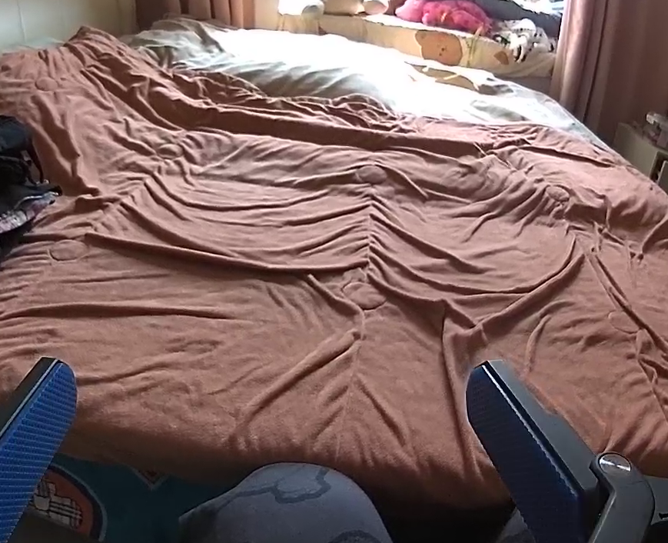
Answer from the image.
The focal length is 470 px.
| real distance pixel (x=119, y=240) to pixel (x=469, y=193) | 60 cm |
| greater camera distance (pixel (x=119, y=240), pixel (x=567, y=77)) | Pixel (x=567, y=77) |
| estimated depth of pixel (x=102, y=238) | 59 cm |
